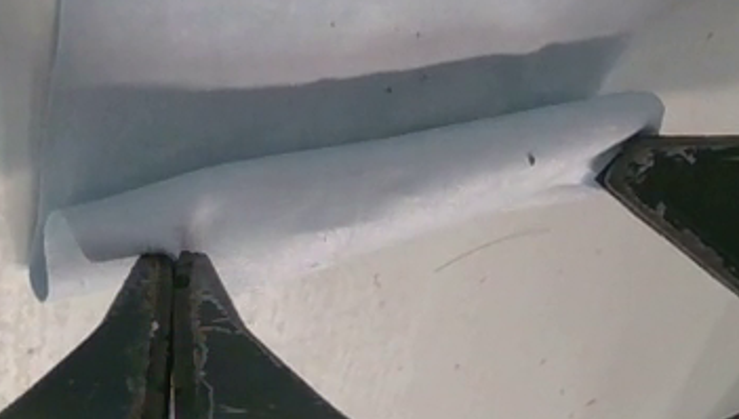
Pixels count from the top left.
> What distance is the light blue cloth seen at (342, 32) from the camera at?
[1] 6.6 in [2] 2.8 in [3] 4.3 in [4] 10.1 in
1
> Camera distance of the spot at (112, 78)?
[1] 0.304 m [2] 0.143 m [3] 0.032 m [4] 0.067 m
2
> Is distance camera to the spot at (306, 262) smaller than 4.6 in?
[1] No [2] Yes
1
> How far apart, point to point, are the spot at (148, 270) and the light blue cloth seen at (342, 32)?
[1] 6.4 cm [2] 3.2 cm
1
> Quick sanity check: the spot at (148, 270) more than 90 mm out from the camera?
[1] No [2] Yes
2
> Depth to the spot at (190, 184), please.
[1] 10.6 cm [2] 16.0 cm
2
